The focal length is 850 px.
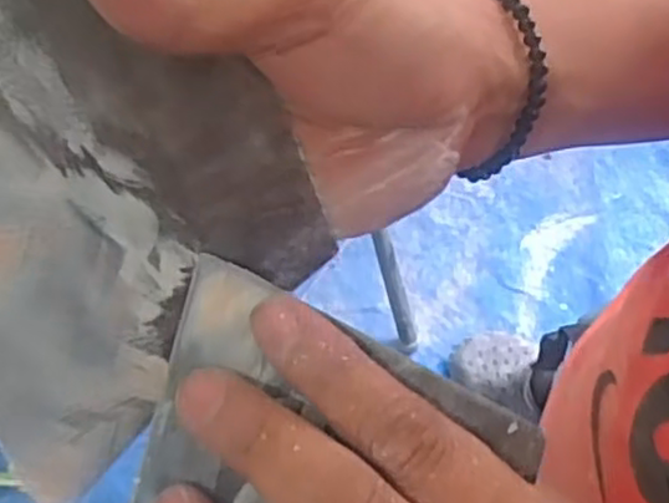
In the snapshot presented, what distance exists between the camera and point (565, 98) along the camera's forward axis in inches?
10.93

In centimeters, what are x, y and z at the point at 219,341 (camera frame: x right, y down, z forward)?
(-3.0, 2.3, 22.9)

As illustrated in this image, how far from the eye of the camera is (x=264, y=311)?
220mm

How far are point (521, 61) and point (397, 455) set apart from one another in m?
0.126

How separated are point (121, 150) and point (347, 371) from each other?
77 millimetres

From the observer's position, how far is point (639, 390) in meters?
0.331

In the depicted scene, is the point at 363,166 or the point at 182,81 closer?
the point at 182,81

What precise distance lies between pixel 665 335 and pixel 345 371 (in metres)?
0.169

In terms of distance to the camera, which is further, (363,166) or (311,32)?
(363,166)

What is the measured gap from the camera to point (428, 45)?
0.216 m

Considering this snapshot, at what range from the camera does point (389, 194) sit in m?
0.240

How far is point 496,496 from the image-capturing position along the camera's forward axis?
20.7cm

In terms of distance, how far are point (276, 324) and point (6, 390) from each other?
0.064 m

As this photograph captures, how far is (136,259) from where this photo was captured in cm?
21.4

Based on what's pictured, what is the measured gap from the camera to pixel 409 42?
0.690 ft

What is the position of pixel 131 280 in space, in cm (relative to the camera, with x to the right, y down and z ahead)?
(-5.1, 0.7, 21.6)

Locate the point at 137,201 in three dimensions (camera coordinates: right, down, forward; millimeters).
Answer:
(-49, -13, 210)

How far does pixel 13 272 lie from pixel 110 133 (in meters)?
0.038

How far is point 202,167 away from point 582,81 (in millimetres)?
136

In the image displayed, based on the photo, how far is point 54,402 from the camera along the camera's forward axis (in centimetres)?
21.0
